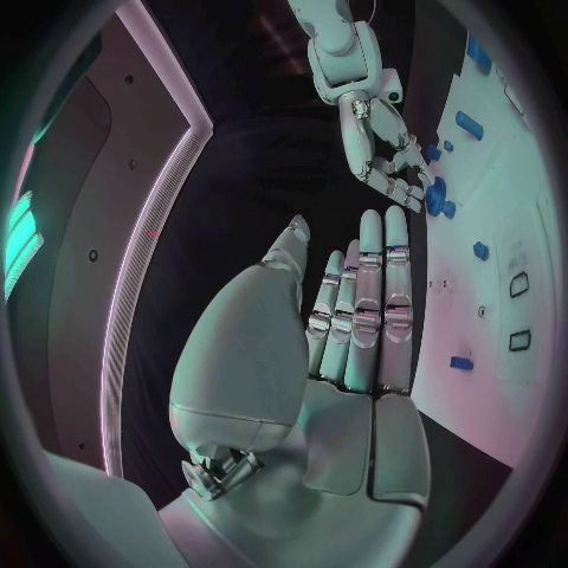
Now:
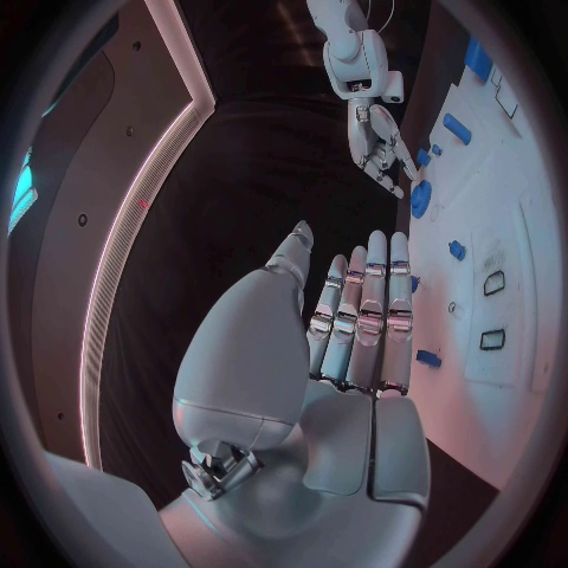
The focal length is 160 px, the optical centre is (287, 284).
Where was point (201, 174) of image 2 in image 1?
[207, 198]
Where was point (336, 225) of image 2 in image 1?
[348, 231]
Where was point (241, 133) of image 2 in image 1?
[242, 151]
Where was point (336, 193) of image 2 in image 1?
[344, 198]
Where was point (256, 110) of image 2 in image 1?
[253, 126]
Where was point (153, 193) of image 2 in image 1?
[160, 222]
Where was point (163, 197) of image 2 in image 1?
[171, 224]
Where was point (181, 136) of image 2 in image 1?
[183, 163]
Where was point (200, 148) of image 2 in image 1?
[203, 172]
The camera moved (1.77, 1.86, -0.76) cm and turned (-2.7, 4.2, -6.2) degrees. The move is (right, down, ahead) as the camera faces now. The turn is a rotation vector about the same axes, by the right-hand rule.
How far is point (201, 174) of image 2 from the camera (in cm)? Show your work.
In image 1: (207, 198)
Lens distortion: too large to triangulate
Estimated depth ≈ 87.1 cm
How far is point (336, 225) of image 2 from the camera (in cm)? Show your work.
In image 1: (348, 231)
Lens distortion: too large to triangulate
Estimated depth ≈ 64.9 cm
